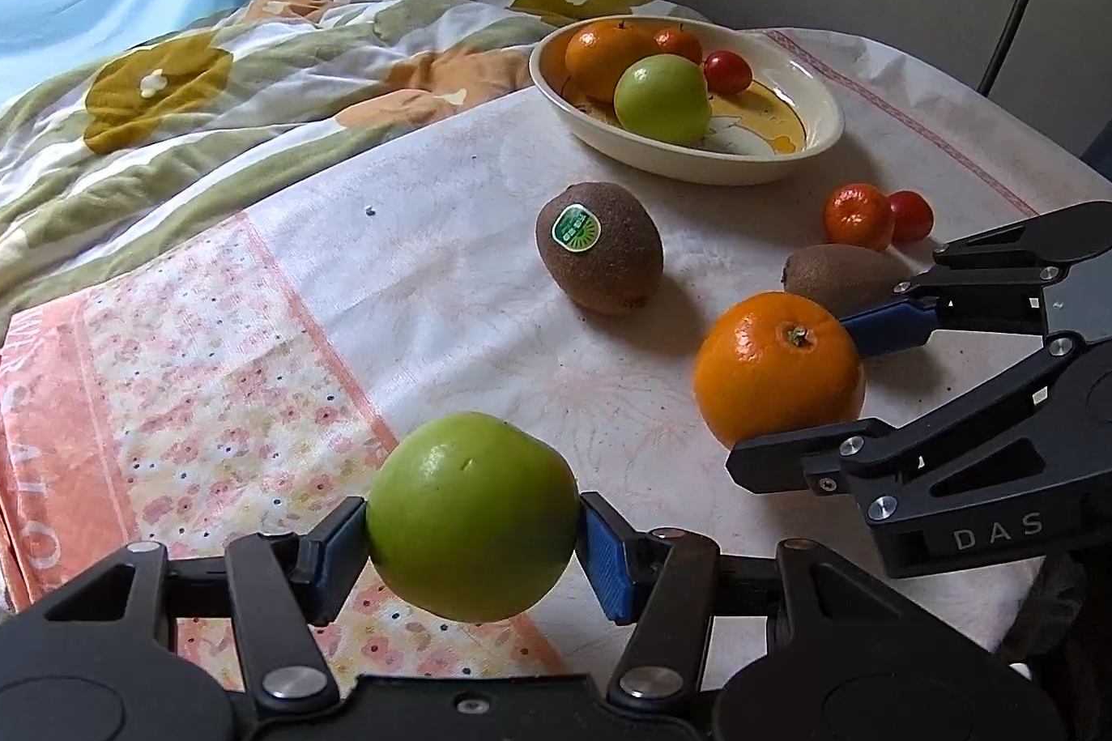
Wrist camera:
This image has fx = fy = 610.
If a person looks straight into the lens, is the green apple on their right side relative to the orange @ (775,369)?
Answer:
yes
In image coordinates where x increases rightward, what sign, positive or negative, does the horizontal displacement from the orange @ (775,369) to the green apple have?
Answer:
negative
Taking image rows numbered from the top, is the row of the orange @ (775,369) minus the row of the green apple positive or negative?
Answer:
negative
Treating the image as a 2D array with row 0 at the bottom, is the orange @ (775,369) in a lower-numbered row than the green apple?
Answer:
no
